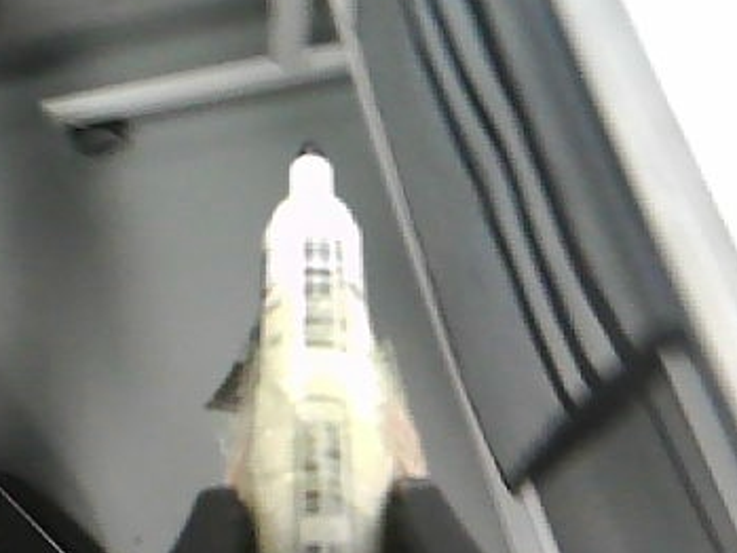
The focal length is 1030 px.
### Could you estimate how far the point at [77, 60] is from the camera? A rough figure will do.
125 centimeters

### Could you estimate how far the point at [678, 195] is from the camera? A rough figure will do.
31 centimeters

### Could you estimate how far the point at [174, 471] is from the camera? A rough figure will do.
109 centimeters

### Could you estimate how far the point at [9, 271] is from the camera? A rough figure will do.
117 centimeters

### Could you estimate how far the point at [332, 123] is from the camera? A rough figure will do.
127 centimeters

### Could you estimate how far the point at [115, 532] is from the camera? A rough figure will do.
106 centimeters

